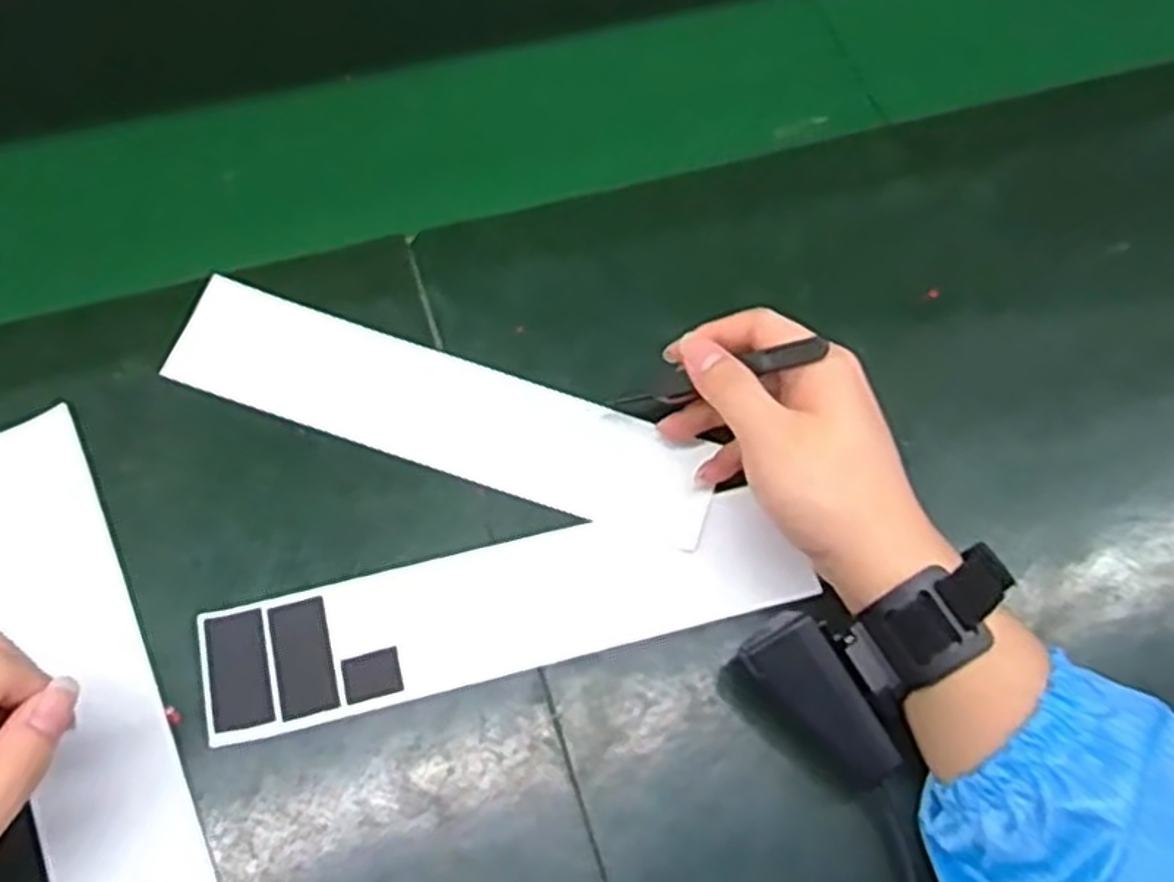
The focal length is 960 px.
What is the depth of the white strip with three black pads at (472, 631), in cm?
42.3
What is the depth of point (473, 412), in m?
0.459
